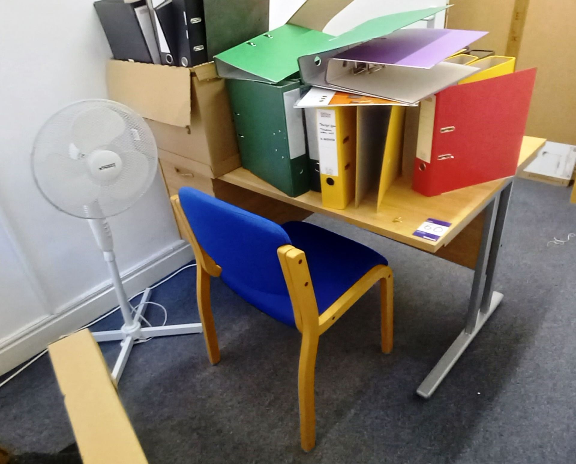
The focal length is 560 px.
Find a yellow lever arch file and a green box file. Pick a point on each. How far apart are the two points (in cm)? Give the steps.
Yellow lever arch file: at (337, 155), depth ≈ 136.9 cm
Green box file: at (271, 132), depth ≈ 151.4 cm
Offset in the image plane ≈ 18.5 cm
Depth offset = 151.4 − 136.9 = 14.5 cm
Straight-line distance = √(offset in the image plane² + depth offset²) = √(18.5² + 14.5²) = 23.5 cm
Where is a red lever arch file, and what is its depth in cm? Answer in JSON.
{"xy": [472, 132], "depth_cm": 135.3}
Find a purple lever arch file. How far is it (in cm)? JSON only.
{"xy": [412, 47], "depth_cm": 140.8}
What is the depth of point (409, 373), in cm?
176.2
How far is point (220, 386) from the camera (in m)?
1.785
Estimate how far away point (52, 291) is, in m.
1.954
